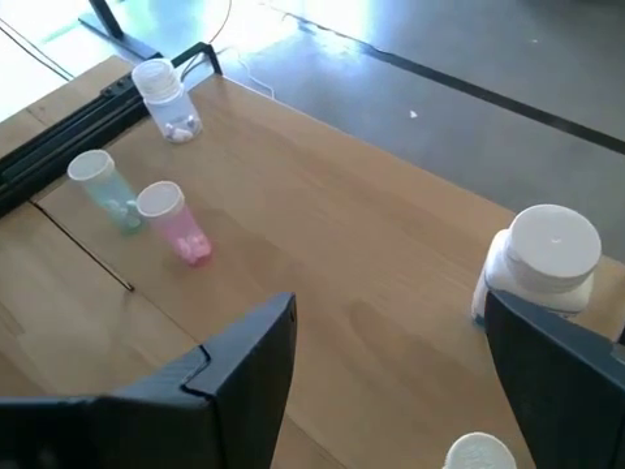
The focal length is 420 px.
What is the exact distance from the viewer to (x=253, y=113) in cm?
37.9

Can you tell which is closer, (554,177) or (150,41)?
(554,177)

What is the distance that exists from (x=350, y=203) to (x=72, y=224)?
0.210 metres

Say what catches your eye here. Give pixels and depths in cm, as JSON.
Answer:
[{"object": "large white bottle", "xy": [544, 262], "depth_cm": 16.9}, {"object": "small white bottle", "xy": [164, 97], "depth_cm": 33.7}]

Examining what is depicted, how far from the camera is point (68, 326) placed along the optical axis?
45.9 centimetres

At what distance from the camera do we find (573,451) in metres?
0.067

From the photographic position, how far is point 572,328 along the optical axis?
0.077m

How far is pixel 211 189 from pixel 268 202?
0.049 m

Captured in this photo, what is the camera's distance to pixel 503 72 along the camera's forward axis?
1822 mm

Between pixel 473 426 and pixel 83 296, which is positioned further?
pixel 83 296

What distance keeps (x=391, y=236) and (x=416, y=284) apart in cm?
4.1

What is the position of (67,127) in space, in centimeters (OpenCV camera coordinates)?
(-34.0, -15.0, 62.2)

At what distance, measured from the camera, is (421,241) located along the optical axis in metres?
0.285

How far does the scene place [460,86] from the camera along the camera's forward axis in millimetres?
1799

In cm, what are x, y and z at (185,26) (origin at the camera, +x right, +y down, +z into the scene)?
(-68.3, -112.9, 235.6)

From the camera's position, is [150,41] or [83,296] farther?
[150,41]

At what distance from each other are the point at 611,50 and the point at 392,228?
2230mm

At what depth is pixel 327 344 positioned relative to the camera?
0.829 feet
